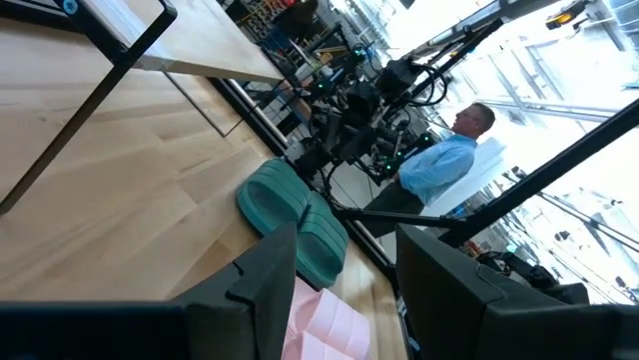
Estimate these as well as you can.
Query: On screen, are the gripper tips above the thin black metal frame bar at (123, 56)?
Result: no
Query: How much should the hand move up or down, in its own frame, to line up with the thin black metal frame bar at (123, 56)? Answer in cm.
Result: up: 6.0 cm
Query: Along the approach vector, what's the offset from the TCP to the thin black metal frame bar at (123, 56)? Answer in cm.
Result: approximately 7.8 cm
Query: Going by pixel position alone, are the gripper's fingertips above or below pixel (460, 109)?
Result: below
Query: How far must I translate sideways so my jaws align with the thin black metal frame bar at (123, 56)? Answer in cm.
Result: left: 11.2 cm
